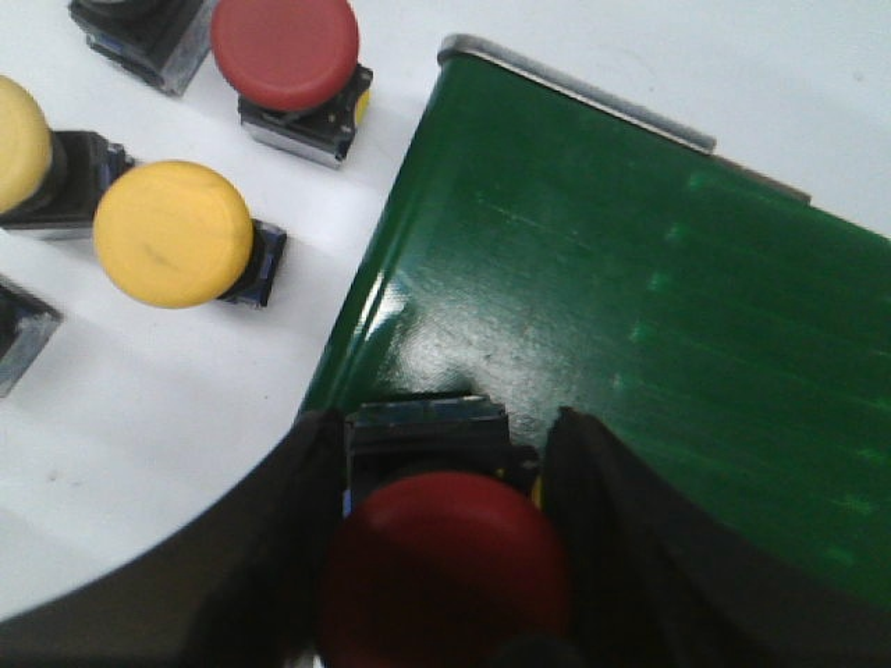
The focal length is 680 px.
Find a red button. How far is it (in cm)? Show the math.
Location: (286, 52)
Opposite edges: (215, 55), (357, 55)
Apparent size = 357 - 215 = 142 px
True size ≈ 3.6 cm
Distance = focal length × true size / apparent size = 680 × 3.6 / 142 = 17.2 cm
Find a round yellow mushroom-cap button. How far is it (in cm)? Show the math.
Location: (171, 226)
Opposite edges: (93, 234), (252, 234)
Apparent size = 252 - 93 = 159 px
True size ≈ 3.8 cm
Distance = focal length × true size / apparent size = 680 × 3.8 / 159 = 16.3 cm
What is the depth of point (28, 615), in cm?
6.3
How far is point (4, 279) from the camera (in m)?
0.237
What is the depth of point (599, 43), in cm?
26.6
